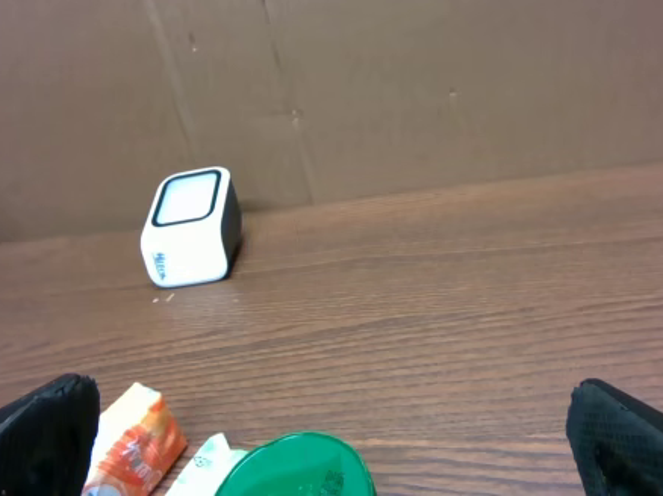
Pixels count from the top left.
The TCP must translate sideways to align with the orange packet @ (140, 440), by 11.7 cm to the left.
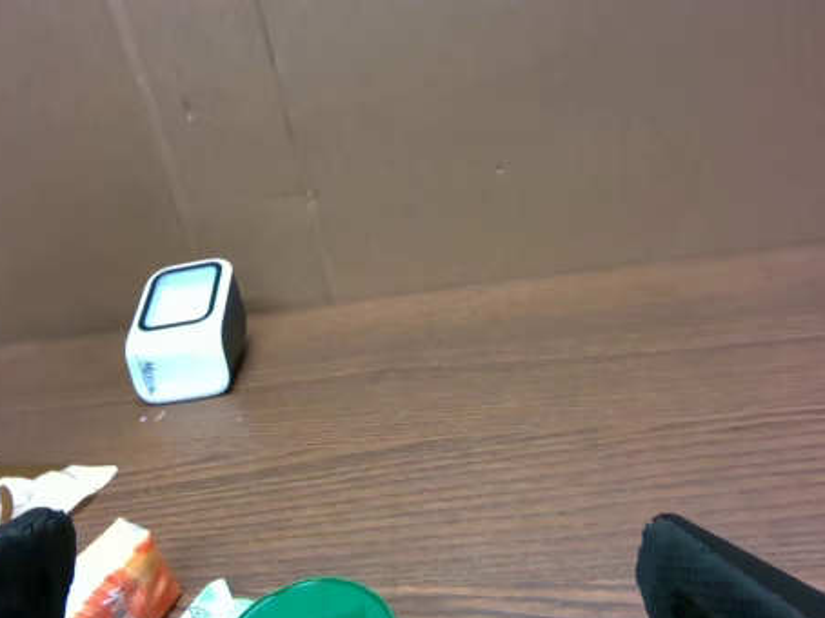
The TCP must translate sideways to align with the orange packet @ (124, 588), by 11.6 cm to the left.
